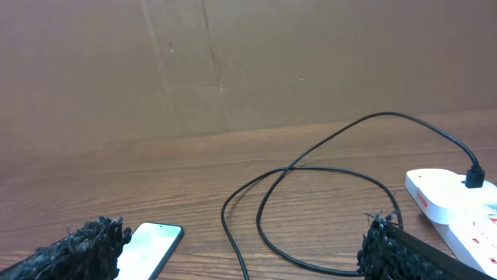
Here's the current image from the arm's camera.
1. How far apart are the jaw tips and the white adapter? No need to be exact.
27 cm
